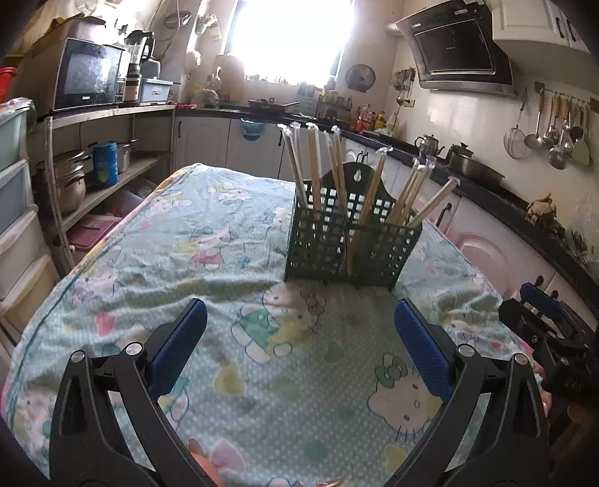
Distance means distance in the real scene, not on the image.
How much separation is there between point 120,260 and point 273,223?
0.924 ft

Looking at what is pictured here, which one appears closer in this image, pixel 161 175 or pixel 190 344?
pixel 190 344

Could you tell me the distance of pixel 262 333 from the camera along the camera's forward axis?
0.754ft

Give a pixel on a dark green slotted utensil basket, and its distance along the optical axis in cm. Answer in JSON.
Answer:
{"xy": [352, 247], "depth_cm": 29.9}

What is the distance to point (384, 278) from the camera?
331 mm

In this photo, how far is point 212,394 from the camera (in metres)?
0.16

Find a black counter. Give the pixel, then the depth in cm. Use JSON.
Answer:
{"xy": [487, 195], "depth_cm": 46.1}

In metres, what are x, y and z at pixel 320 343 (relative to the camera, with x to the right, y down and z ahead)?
(0.023, 0.113, 0.232)

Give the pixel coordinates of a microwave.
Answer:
(90, 79)

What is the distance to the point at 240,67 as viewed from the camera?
1.63m

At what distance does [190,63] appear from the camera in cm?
135.8

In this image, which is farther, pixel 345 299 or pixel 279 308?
pixel 345 299

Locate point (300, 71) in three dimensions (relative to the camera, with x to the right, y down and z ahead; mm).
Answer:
(9, -1627, 1816)

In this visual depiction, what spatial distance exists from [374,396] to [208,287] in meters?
0.22

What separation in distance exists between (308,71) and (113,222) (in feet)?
6.86

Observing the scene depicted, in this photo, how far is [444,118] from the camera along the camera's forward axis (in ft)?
3.96

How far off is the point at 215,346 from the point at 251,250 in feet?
0.58

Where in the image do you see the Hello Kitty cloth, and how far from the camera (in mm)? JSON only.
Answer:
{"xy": [210, 259], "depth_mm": 315}

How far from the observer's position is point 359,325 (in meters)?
0.26

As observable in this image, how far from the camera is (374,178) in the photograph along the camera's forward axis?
318 millimetres

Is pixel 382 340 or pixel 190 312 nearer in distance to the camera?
pixel 190 312
